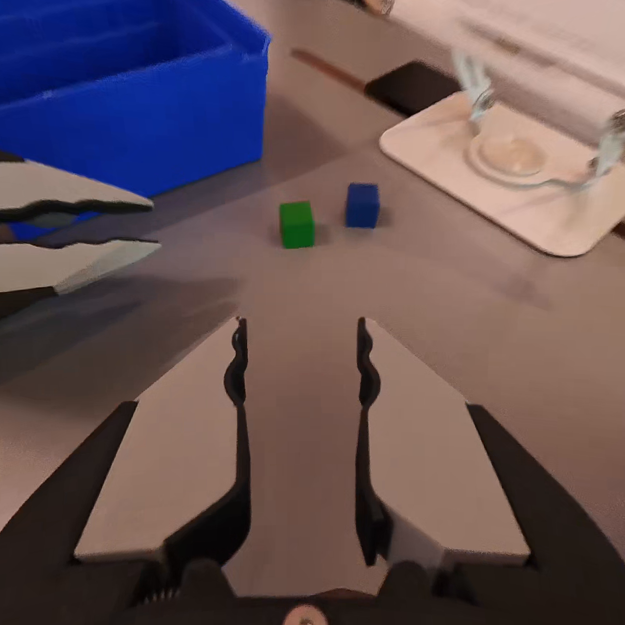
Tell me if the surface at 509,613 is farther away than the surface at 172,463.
no
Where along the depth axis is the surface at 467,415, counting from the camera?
~8.9 cm
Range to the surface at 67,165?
~30.2 cm
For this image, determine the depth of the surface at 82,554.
~5.7 cm
